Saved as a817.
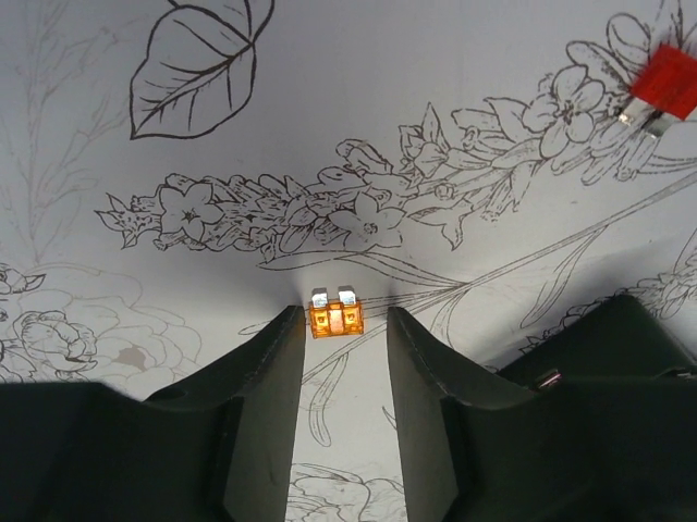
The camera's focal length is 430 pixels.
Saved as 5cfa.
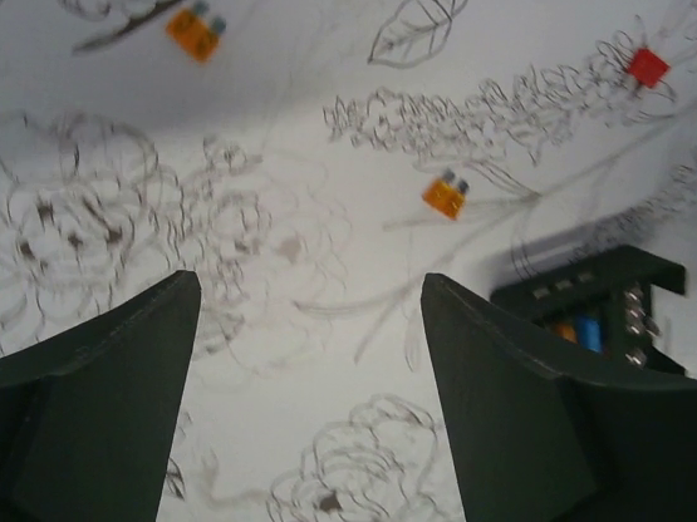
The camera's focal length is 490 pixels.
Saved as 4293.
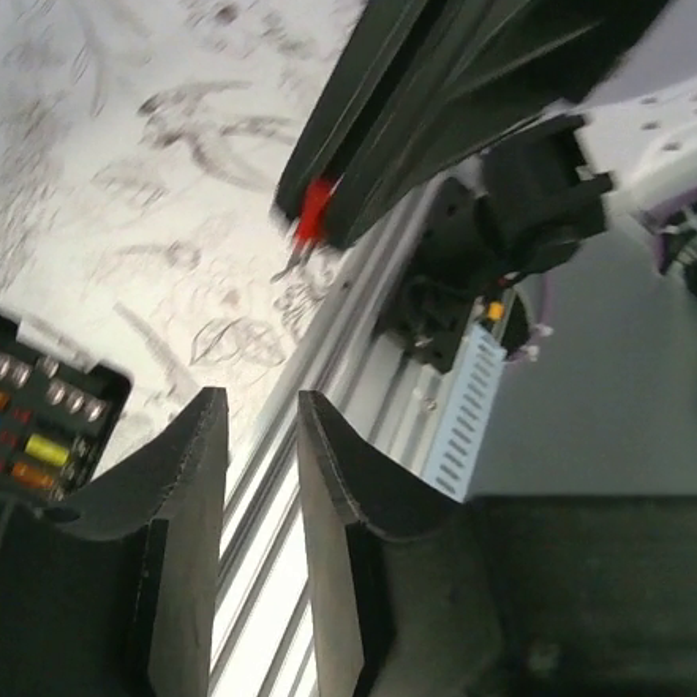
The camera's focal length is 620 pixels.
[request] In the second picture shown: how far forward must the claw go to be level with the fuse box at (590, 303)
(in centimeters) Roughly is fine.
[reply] about 4 centimeters
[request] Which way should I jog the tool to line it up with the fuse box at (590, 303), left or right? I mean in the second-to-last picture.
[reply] right
